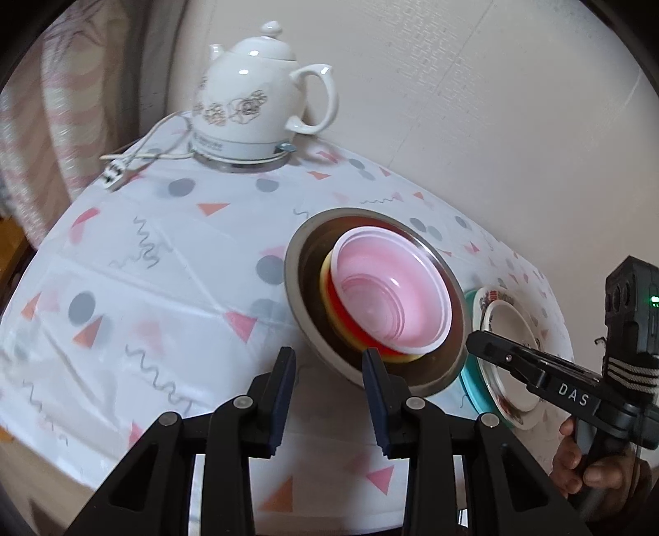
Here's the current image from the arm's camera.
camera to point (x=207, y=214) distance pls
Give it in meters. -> 0.23 meters
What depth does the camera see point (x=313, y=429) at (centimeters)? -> 17 centimeters
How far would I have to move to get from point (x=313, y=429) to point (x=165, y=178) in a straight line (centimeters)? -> 30 centimeters
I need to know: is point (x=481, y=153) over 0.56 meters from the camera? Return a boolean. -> False
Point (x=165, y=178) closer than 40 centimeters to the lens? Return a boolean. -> True
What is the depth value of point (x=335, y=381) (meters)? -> 0.19 meters
